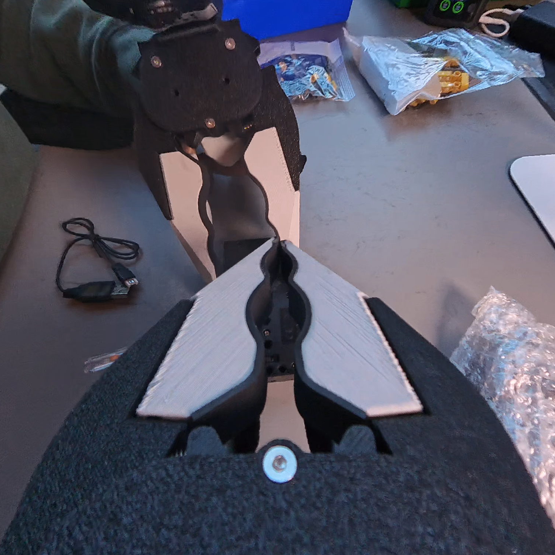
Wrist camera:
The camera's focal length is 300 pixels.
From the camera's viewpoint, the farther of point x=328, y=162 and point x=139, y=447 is point x=328, y=162.
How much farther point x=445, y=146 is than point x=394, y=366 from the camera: 24.3 cm.
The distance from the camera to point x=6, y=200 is 25.7 cm.
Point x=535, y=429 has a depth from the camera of 15.7 cm.
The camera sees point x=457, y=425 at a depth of 6.1 cm.
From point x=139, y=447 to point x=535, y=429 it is 19.7 cm.
